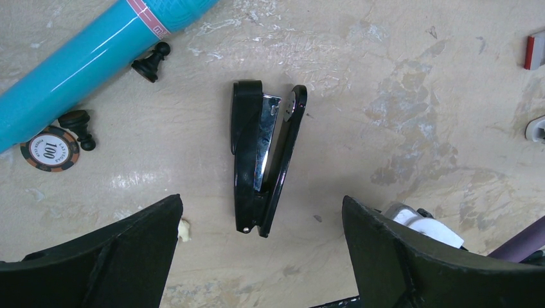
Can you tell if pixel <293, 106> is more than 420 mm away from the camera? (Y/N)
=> N
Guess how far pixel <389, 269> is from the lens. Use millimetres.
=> Looks like 88 mm.
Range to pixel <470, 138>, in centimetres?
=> Looks like 35.2 cm.
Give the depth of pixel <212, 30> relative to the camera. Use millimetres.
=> About 233 mm.
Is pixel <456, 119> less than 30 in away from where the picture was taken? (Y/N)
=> Y
